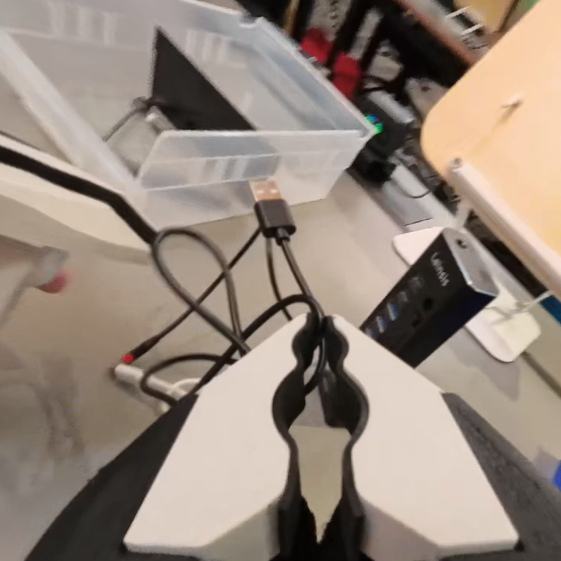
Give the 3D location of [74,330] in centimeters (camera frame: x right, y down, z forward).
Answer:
(-13.5, 4.0, 28.7)

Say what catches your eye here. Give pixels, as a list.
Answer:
- black usb cable (286, 263)

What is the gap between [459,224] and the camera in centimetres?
54.6

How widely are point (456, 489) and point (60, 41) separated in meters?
0.50

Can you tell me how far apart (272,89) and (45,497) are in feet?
1.71

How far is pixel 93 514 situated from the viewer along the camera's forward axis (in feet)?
0.21

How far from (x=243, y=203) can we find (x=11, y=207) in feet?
1.02

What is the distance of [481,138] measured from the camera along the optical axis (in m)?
0.46

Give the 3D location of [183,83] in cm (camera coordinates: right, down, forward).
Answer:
(-9.3, -19.2, 48.3)

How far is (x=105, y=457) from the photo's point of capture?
0.763ft

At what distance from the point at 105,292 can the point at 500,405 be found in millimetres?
403

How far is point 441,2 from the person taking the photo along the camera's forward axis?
2.79 m

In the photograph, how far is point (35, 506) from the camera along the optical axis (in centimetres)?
20.4

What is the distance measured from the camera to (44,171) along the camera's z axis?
0.18 m

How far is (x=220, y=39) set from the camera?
1.791 ft
